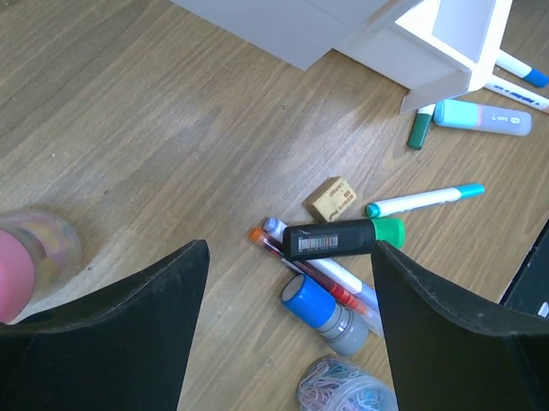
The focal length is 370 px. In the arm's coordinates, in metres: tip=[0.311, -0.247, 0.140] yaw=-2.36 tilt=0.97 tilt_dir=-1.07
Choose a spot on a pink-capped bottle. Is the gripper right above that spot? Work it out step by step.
Pink-capped bottle: pixel (41, 248)
Spot straight below the gripper: (231, 235)
Offset right in the image ≈ -0.095 m
Offset up in the image ≈ 0.000 m
Image right, in the arm's axes = (cos(yaw), sin(yaw)) = (cos(-2.36), sin(-2.36)) = (-0.710, -0.704)
Image up, in the arm's axes = (-sin(yaw), cos(yaw)) = (0.704, -0.710)
Move = offset right × image right + offset up × image up = -0.095 × (-0.710, -0.704) + 0.000 × (0.704, -0.710) = (0.067, 0.067) m
Target = tip + move = (0.311, -0.247) + (0.067, 0.067) = (0.378, -0.180) m
Distance to move = √(0.067² + 0.067²) = 0.095 m
Lined up (within 0.02 m)? 0.095 ≥ 0.02, so no
